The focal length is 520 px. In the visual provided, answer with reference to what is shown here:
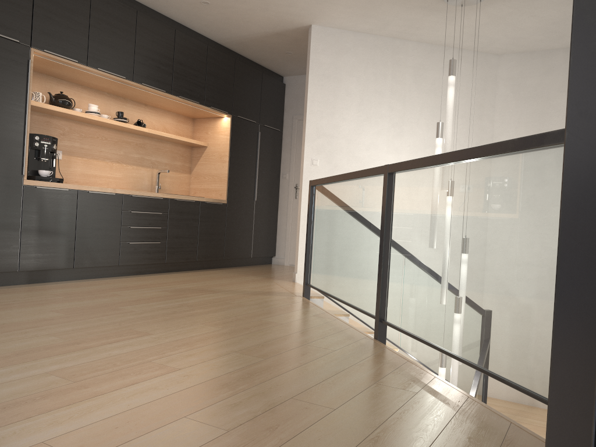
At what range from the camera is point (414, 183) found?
266 cm

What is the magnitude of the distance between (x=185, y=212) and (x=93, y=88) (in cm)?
158

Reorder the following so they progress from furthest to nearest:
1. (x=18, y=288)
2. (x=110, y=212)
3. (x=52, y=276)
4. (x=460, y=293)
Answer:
(x=110, y=212) → (x=52, y=276) → (x=18, y=288) → (x=460, y=293)

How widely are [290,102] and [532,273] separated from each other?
596 centimetres

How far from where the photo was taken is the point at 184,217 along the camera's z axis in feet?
18.8

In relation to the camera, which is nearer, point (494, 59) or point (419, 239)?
point (419, 239)

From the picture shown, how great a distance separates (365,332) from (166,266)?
2.31m

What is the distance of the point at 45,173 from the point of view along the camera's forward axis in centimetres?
432

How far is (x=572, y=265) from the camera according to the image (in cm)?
55

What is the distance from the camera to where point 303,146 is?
544 cm

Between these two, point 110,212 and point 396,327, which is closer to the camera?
point 396,327

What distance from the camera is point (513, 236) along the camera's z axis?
1.90m

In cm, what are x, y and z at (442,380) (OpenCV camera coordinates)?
(62, 68, 223)

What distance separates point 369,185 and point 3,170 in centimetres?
281

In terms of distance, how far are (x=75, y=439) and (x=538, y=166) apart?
1703 mm

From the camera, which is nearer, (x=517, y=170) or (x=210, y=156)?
(x=517, y=170)

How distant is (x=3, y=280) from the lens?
13.3 feet

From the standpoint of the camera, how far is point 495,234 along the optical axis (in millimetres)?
2002

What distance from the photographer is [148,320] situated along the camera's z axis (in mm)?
3088

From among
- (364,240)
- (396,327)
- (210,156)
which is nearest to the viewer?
(396,327)

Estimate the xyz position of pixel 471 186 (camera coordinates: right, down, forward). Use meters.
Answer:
(0.73, -0.16, 2.17)

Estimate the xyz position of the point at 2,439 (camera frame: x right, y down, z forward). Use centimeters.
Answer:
(-82, 60, 143)

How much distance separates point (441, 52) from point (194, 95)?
2.80 m
